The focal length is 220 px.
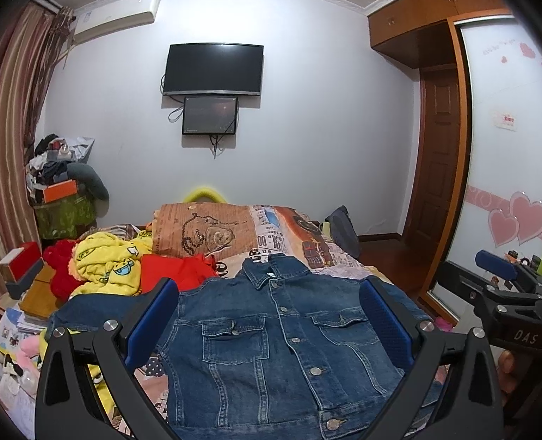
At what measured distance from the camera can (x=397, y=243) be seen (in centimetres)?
216.3

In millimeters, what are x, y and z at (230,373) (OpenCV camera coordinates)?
(-57, 220, 247)

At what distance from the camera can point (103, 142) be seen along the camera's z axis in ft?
4.064

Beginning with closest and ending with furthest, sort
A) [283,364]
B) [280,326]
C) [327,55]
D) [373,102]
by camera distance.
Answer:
[283,364] → [280,326] → [327,55] → [373,102]

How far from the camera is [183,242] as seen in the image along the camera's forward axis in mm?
727

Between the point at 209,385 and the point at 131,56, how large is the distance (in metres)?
1.986

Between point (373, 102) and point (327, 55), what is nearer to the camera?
point (327, 55)

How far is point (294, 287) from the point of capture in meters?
0.531

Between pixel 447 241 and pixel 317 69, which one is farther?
pixel 317 69

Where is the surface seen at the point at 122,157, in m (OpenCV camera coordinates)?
(-1.144, -0.480, 1.333)

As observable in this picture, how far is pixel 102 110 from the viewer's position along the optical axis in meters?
1.141

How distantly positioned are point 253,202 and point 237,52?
1.197m

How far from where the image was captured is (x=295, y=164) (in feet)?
5.563

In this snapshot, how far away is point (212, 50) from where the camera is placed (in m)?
1.167

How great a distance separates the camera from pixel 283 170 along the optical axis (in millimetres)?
1691

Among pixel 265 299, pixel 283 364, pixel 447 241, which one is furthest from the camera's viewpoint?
pixel 447 241

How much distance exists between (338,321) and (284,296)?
14.5 centimetres

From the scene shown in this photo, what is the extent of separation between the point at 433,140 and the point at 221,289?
2.265m

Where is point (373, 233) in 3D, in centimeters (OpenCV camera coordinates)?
(110.9, 14.3, 215.5)

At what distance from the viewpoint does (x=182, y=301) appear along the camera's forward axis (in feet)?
1.490

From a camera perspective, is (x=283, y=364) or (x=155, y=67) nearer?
(x=283, y=364)

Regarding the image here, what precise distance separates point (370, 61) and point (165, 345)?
7.870 ft

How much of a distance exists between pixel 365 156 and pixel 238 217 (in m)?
1.455
